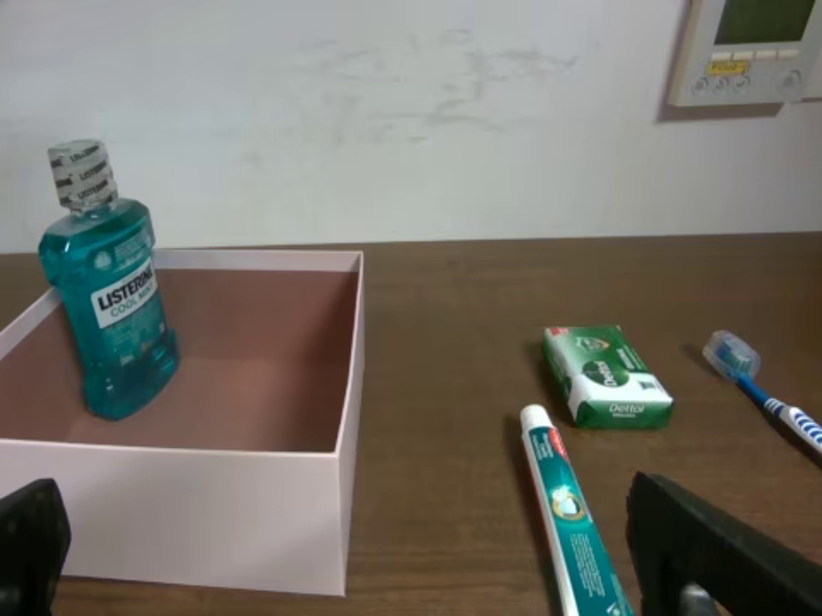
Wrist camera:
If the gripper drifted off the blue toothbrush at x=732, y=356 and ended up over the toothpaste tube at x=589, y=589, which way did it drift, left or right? left
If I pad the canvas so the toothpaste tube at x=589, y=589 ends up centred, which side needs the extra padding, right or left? right
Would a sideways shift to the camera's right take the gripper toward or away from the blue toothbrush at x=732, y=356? toward
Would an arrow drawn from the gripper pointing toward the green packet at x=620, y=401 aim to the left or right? right
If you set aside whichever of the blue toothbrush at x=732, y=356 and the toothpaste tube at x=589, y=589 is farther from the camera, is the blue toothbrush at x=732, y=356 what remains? no
